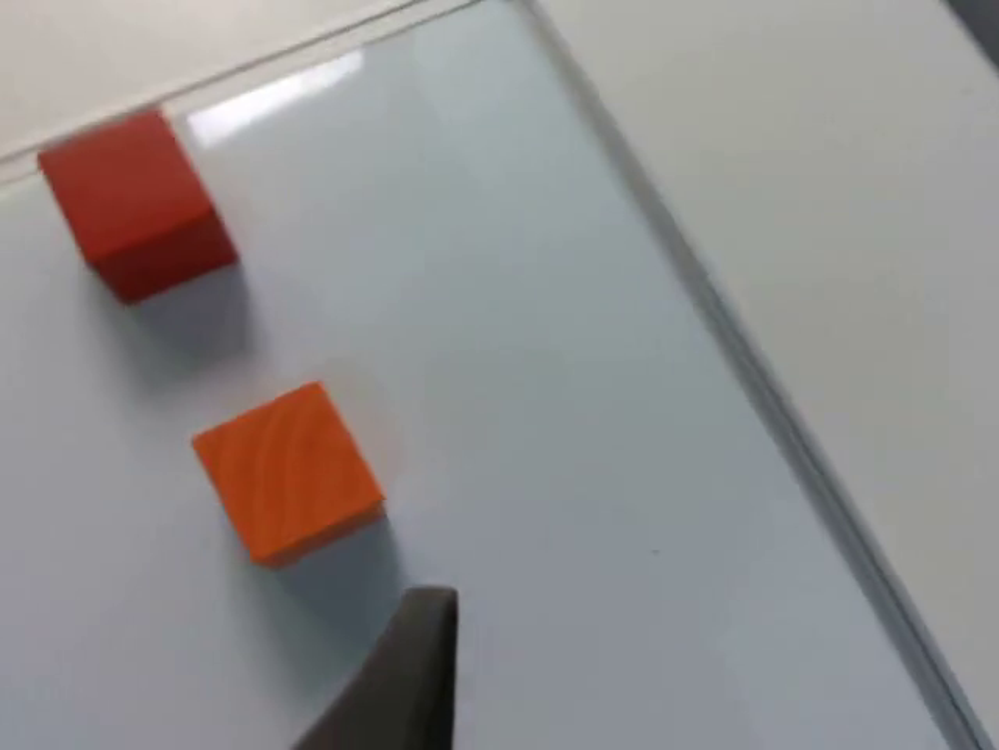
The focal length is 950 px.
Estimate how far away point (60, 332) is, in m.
0.379
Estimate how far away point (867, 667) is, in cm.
38.9
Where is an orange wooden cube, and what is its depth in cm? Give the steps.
Pixel: (292, 480)
Opposite edges: (256, 407), (324, 543)
Size in pixels = √((324 - 256)² + (543 - 407)²) = 152 px
Physical size ≈ 5.3 cm
Distance from the camera = focal length · physical size / size in pixels = 950 · 5.3 / 152 = 33.1 cm
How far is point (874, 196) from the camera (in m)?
0.448
